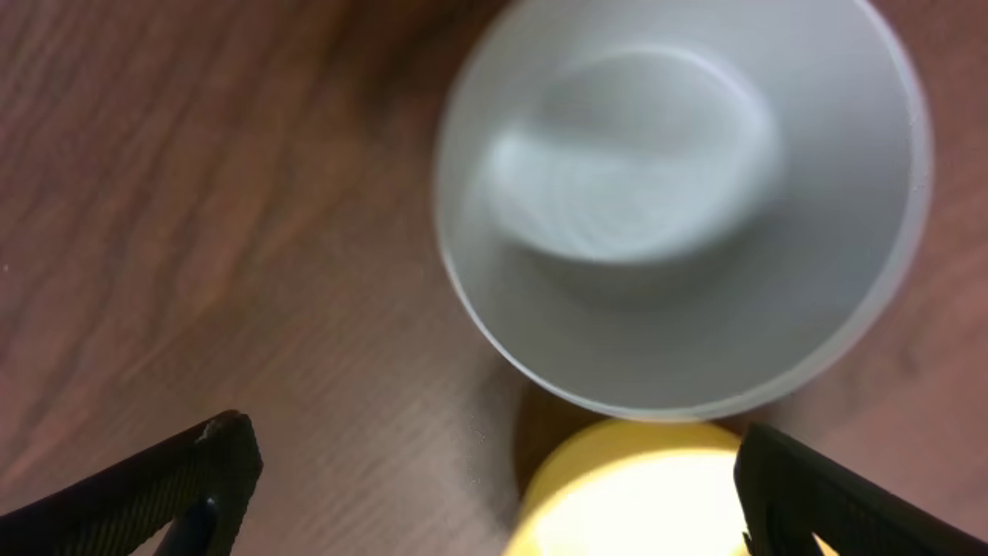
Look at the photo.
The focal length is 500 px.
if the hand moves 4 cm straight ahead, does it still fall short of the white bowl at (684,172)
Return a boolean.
True
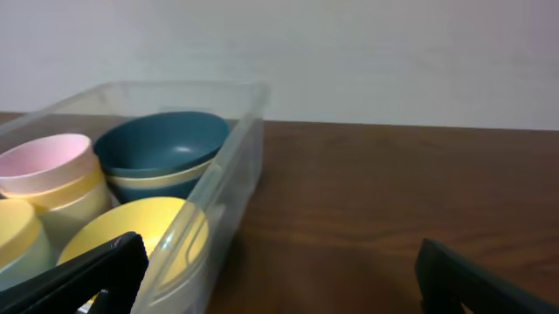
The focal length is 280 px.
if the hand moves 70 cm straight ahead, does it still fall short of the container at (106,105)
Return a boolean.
False
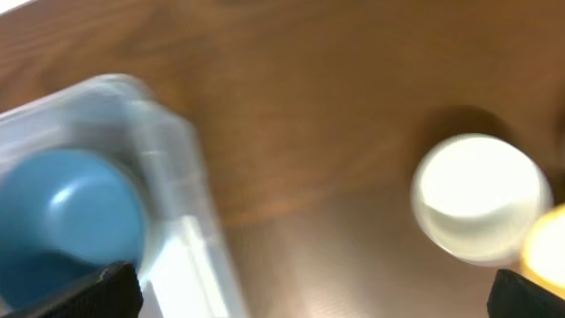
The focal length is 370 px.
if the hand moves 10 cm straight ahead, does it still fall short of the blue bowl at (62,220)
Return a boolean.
True
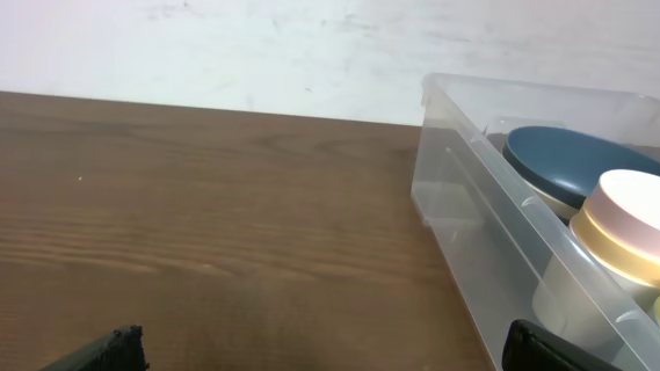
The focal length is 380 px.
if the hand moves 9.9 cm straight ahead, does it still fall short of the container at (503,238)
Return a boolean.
True
